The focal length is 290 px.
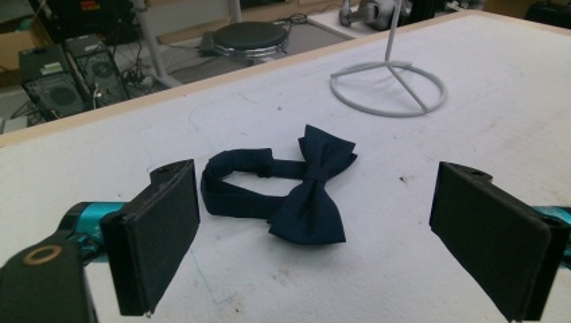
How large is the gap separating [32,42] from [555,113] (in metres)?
2.359

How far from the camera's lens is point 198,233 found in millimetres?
207

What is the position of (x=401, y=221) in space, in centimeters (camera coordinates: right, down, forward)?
(8.4, 4.3, 21.1)

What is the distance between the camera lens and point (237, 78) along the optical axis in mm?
439

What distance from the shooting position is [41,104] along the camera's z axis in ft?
3.800

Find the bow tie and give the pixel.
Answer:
[295, 187]

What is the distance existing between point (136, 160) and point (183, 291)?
0.471ft

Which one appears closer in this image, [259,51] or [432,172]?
[432,172]

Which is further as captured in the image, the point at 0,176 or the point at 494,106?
the point at 494,106

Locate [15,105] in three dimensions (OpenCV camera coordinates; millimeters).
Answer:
(-1493, -310, 1604)

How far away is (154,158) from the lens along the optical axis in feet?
0.889

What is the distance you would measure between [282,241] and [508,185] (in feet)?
0.618

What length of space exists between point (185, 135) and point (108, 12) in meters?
2.426

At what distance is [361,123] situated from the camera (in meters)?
0.305

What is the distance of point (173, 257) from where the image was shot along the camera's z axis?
78mm

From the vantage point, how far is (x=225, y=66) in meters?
1.959

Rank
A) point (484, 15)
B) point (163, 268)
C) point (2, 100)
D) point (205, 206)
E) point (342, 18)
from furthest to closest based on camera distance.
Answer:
point (342, 18) → point (2, 100) → point (484, 15) → point (205, 206) → point (163, 268)

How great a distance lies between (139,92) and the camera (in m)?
1.683
